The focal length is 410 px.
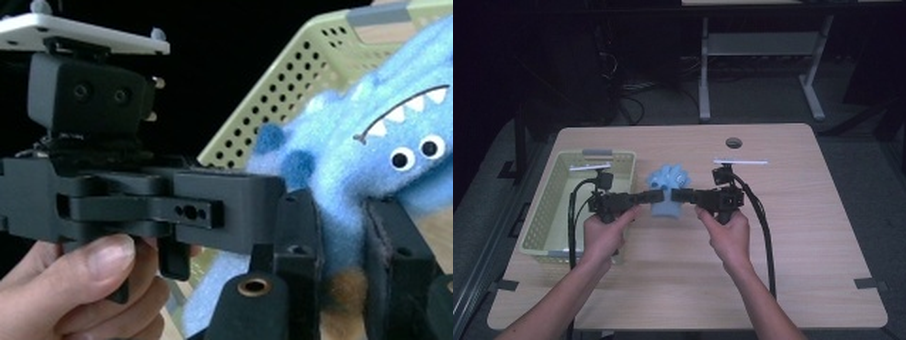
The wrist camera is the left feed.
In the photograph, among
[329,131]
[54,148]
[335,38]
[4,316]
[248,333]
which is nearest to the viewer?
[248,333]

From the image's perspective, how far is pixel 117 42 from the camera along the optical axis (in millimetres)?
196

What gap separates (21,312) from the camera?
0.164 metres

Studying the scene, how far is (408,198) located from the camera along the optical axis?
0.088 m

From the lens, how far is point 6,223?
6.90 inches

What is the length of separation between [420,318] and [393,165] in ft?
0.111

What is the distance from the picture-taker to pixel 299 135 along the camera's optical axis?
0.440ft

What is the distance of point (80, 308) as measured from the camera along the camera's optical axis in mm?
182

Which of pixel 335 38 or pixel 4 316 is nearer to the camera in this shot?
pixel 4 316

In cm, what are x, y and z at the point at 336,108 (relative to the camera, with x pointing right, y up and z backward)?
(3.2, 1.7, -11.4)

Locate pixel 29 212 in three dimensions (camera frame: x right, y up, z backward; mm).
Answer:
(-73, -16, -167)

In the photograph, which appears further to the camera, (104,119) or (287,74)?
(287,74)

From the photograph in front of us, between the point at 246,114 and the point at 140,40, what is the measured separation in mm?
237

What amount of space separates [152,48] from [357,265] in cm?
15.7

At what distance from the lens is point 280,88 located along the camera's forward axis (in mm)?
437

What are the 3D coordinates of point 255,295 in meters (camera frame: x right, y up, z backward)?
(0.004, -0.019, -0.061)

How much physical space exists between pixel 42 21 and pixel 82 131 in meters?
0.046

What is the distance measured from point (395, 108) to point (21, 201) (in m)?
0.143

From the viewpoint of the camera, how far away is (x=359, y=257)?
3.39 inches

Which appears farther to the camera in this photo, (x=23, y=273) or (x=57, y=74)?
(x=23, y=273)

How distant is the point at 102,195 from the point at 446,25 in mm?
119

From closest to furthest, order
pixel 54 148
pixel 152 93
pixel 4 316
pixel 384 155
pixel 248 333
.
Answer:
pixel 248 333 < pixel 384 155 < pixel 4 316 < pixel 54 148 < pixel 152 93

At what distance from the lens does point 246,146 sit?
439mm
